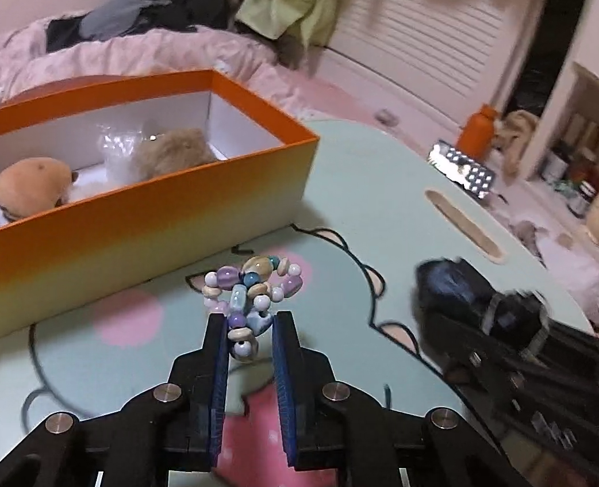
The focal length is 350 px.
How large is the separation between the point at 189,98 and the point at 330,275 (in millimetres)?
165

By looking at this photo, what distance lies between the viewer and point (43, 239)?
0.111 metres

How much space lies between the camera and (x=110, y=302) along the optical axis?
0.161 metres

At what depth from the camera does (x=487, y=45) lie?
2.104 ft

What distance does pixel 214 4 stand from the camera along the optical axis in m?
0.929

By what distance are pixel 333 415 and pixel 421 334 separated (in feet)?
0.469

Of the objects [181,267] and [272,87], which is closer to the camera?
[181,267]

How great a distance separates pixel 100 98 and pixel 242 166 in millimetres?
124

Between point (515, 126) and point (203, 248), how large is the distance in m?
0.798

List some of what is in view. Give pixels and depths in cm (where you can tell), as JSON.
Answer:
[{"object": "furry toy", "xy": [173, 152], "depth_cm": 20.3}, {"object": "orange box", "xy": [112, 233], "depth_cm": 13.6}, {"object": "pastel bead bracelet", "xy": [253, 287]}, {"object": "burger plush", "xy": [35, 187], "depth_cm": 16.6}]

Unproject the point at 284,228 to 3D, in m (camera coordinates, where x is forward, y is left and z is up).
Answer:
(0.235, 0.010, 0.010)

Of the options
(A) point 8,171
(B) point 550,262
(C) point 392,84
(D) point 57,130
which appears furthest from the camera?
(C) point 392,84

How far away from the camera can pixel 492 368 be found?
13.4 cm

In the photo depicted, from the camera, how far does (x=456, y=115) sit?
776 millimetres

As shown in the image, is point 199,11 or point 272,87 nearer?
point 272,87

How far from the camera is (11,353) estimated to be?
123 mm

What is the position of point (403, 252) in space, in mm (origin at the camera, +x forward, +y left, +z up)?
(250, -76, -7)

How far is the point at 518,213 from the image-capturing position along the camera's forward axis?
0.693 m
